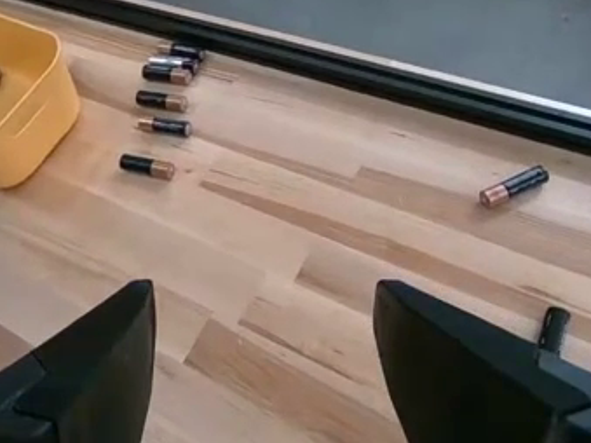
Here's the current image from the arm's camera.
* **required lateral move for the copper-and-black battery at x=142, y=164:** left
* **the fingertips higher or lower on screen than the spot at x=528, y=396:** higher
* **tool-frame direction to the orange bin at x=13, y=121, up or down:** down
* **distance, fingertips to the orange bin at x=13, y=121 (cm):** 41.6
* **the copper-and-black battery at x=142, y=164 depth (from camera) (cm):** 50.0
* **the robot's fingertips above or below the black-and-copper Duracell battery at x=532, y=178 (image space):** below
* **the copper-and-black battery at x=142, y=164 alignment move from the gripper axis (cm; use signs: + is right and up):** [-8.0, -8.5]
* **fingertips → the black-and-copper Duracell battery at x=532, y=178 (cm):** 37.8
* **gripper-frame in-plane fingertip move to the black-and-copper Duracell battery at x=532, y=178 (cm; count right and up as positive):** [21.8, -7.0]
